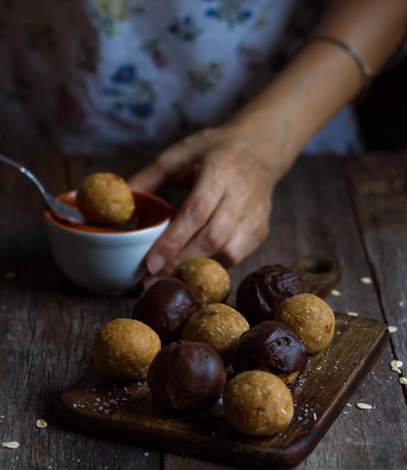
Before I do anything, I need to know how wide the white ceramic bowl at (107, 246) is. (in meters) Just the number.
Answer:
0.079
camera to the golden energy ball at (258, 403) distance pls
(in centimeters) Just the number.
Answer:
53.1
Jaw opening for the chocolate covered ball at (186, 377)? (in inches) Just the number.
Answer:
1.7
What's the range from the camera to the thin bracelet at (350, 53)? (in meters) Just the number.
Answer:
0.846
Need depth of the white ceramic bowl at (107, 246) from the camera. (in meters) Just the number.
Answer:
0.664
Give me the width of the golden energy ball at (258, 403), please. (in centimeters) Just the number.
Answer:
3.8
